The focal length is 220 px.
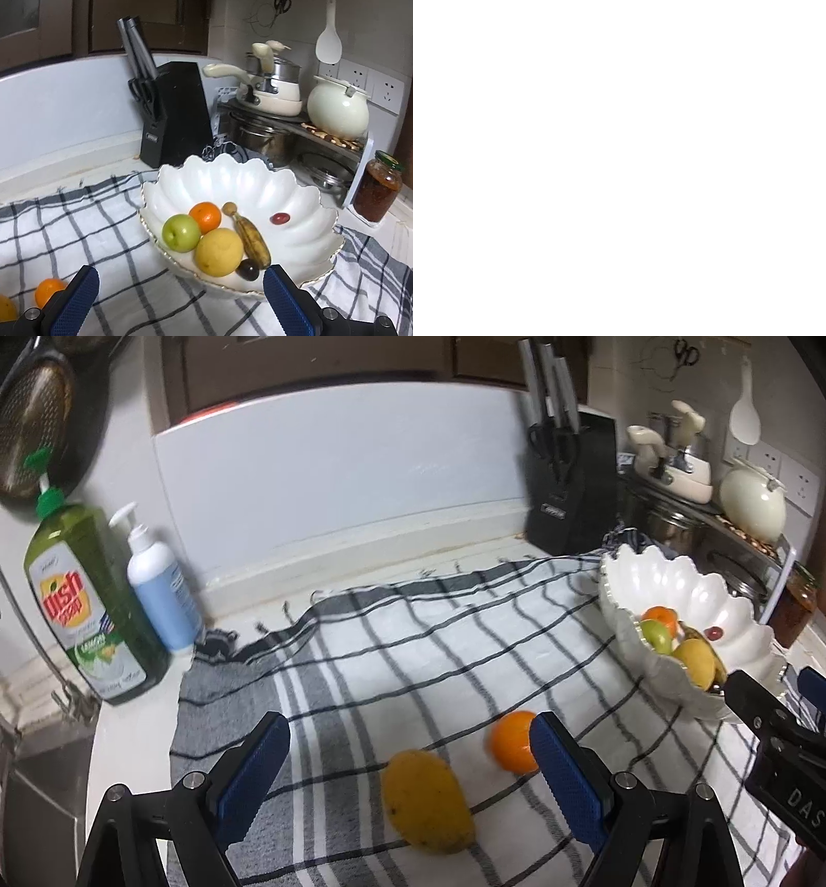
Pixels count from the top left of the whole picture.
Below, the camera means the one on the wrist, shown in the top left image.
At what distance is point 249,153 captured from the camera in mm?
521

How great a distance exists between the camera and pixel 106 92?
1.415ft

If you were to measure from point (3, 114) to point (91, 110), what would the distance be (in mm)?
197

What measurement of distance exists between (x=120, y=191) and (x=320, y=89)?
1.570ft

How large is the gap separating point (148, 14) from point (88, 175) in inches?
17.35

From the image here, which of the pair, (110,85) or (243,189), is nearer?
(243,189)

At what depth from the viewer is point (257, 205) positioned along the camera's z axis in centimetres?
38.4

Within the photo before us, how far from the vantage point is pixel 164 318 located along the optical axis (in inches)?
7.59

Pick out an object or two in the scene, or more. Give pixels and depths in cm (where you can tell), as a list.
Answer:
- jar (377, 190)
- green apple (180, 233): 25.2 cm
- yellow fruit (218, 252): 22.5 cm
- white scalloped bowl (253, 179): 40.1 cm
- banana (254, 239): 27.0 cm
- black knife block (174, 114): 43.1 cm

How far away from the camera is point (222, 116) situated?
1.949ft

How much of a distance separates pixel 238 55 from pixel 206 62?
11.6cm

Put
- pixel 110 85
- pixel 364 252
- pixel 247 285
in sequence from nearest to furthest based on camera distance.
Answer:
pixel 247 285
pixel 364 252
pixel 110 85

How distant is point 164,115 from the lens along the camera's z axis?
0.42m

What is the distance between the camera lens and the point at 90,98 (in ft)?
1.35

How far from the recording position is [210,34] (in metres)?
0.61

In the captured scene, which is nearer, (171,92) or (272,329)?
(272,329)

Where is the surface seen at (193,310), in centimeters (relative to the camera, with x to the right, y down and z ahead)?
(-1.1, 15.4, 20.8)

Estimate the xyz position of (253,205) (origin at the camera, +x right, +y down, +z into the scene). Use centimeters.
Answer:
(8.4, 6.5, 38.4)
